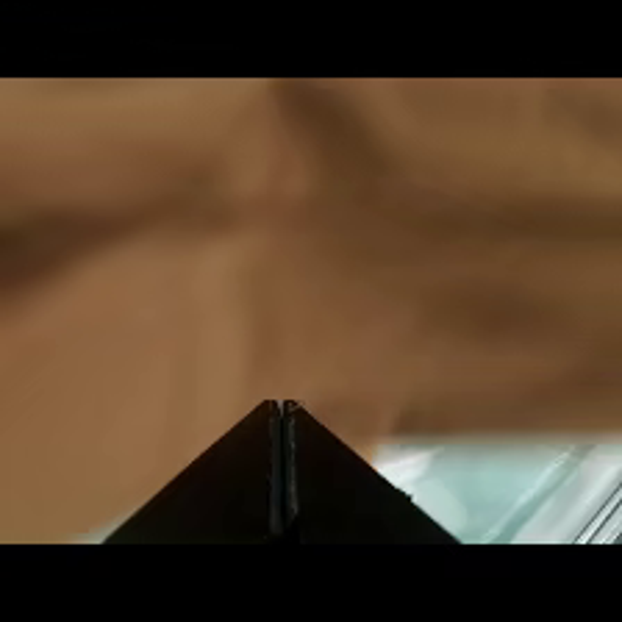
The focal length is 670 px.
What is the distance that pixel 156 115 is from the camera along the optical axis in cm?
22.0

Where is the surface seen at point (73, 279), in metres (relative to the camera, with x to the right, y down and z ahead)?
(-0.069, -0.014, 0.212)

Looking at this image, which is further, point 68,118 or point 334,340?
point 334,340

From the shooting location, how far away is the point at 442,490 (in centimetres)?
35.2

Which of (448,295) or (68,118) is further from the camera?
(448,295)

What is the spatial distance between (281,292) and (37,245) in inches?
3.81

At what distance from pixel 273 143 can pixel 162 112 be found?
47 mm

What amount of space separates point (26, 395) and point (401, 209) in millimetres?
174

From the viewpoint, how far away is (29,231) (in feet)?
0.663

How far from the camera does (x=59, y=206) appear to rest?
0.206 m

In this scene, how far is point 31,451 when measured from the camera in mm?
213

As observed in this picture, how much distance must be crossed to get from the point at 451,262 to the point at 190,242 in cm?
13.9

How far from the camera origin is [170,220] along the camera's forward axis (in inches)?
9.05

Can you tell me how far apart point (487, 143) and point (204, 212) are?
151mm

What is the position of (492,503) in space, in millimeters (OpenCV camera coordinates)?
(116, 104, 381)

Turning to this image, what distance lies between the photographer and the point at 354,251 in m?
0.285

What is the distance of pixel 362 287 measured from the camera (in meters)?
0.291

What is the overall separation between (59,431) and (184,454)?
0.163 ft

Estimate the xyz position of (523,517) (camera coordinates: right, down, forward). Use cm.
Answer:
(14.0, 11.8, 40.1)

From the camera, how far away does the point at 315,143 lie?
10.37 inches
